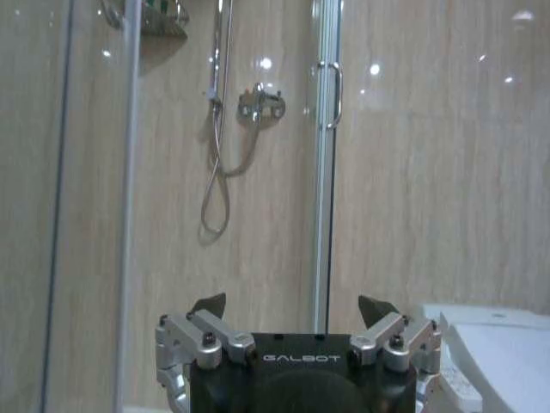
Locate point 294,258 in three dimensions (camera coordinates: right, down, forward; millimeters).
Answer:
(60, 168, 1233)

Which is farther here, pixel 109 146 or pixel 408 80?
pixel 408 80

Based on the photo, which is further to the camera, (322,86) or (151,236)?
(151,236)

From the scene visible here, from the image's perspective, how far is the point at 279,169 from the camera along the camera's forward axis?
4.135ft

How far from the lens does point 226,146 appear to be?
49.97 inches

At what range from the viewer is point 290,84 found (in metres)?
1.287

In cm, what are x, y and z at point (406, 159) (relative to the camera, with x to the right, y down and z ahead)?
(56.7, -16.0, 126.0)

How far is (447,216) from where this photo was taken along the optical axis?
4.066 ft

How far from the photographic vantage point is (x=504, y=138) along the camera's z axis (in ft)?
4.130

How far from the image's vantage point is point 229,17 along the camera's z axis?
130.0 centimetres

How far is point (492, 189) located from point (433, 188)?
0.260 meters

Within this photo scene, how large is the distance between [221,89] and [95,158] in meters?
0.555

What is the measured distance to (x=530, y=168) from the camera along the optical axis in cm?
124.7

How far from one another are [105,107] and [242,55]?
597 mm

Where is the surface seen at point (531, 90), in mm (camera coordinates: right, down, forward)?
(1129, -391, 1269)

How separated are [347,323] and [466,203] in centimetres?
65.9

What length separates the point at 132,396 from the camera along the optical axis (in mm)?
1212

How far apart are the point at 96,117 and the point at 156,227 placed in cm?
40.7

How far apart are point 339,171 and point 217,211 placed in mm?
551

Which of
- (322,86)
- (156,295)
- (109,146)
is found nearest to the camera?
(322,86)

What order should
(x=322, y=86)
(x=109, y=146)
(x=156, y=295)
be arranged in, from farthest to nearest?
(x=156, y=295) → (x=109, y=146) → (x=322, y=86)

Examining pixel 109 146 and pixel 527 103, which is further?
pixel 527 103

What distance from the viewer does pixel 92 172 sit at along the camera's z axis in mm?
984
